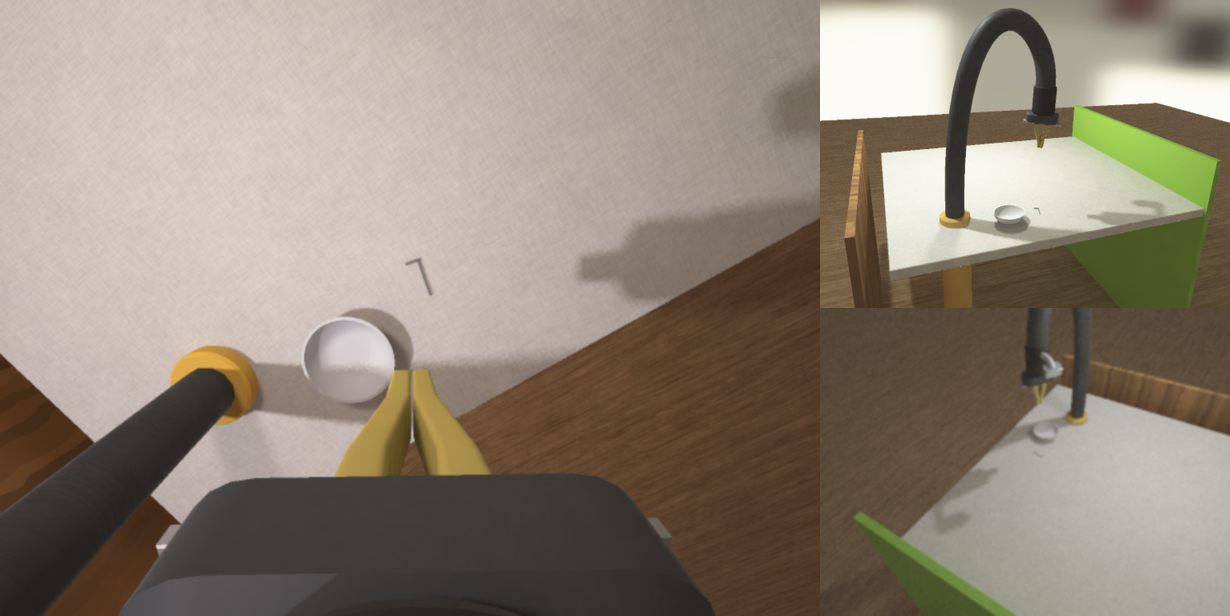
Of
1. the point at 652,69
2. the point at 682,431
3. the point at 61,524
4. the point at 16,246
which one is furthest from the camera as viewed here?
the point at 682,431

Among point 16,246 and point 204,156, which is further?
point 16,246

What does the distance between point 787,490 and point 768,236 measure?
1.500 m

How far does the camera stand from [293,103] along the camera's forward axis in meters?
0.317

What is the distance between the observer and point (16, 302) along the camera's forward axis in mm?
384

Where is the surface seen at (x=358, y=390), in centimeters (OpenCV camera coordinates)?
(-5.6, 8.9, 38.0)

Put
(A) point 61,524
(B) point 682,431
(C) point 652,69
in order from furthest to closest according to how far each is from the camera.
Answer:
(B) point 682,431, (C) point 652,69, (A) point 61,524

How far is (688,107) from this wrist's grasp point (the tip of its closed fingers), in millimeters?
353

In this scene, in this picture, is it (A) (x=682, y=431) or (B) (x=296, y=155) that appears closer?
(B) (x=296, y=155)

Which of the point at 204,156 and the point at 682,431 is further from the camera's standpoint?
the point at 682,431

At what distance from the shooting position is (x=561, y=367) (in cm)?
112.9

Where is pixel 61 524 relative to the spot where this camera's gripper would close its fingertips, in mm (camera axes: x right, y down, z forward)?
(-198, 86, 47)

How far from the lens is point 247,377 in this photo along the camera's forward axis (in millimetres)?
383

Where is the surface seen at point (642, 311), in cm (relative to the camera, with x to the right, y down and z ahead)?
(23.7, 0.4, 35.9)

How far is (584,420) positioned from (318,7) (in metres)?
1.272

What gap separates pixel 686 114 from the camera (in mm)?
307

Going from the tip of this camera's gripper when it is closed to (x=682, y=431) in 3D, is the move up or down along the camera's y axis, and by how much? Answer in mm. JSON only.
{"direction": "down", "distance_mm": 377}

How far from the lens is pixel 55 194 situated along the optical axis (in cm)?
34.9

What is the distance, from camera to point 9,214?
0.356 m

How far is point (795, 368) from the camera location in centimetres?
109.9

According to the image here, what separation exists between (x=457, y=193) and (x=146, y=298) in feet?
1.125

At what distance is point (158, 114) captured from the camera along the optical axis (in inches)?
12.74

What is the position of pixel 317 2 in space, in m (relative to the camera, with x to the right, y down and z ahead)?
(-0.077, -0.254, 0.294)

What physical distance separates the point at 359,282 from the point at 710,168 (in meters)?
0.340

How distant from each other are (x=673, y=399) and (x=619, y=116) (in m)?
1.171

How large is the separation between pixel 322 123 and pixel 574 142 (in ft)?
0.750

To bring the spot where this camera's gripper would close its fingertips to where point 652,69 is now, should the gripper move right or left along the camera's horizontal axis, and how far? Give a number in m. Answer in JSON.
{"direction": "right", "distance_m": 0.204}
